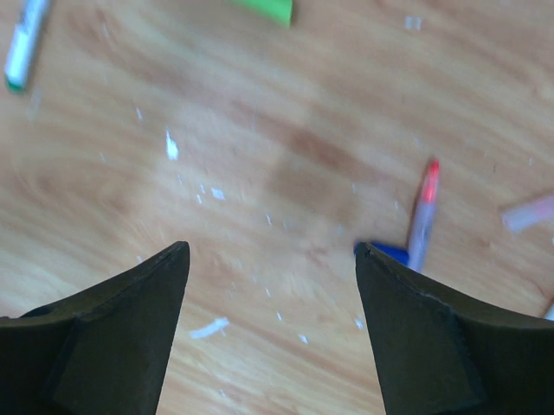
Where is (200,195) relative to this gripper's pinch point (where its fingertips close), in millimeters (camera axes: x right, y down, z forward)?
(-43, -26, 75)

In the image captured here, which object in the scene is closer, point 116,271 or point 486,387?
point 486,387

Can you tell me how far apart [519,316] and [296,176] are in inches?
6.01

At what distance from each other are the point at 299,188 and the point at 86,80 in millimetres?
150

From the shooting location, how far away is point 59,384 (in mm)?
62

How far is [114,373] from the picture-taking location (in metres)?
0.08

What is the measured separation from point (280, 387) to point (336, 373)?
4.6 cm

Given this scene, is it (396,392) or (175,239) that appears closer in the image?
(396,392)

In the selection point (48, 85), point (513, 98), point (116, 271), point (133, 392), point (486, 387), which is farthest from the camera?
point (116, 271)

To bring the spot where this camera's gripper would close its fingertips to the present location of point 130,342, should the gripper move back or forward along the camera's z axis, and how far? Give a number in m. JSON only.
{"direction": "back", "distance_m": 0.060}

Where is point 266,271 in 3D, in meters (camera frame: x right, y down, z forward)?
(-0.006, 0.047, 0.237)

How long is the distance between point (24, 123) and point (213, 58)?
0.442 feet

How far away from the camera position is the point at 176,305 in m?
0.13

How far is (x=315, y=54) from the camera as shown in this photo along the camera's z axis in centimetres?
19.3

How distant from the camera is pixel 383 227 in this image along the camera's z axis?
0.22 metres

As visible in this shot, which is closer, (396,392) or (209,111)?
(396,392)

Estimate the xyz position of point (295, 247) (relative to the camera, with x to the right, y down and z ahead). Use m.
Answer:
(0.014, 0.029, 0.229)

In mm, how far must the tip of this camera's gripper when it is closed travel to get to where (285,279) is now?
95

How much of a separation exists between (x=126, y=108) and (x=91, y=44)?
0.04 metres

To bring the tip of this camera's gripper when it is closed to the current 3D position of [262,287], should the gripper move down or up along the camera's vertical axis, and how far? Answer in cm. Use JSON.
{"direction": "down", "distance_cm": 3.9}

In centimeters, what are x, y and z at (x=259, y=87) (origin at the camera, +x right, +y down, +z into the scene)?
(-0.9, -7.0, 20.1)

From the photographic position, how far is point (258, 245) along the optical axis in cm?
23.1

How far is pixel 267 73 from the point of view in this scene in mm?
198

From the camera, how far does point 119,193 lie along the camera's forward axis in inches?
9.00

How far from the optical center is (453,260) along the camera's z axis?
0.22 m

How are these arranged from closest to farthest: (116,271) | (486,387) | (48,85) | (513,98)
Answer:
(486,387) < (513,98) < (48,85) < (116,271)

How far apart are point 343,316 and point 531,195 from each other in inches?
5.64
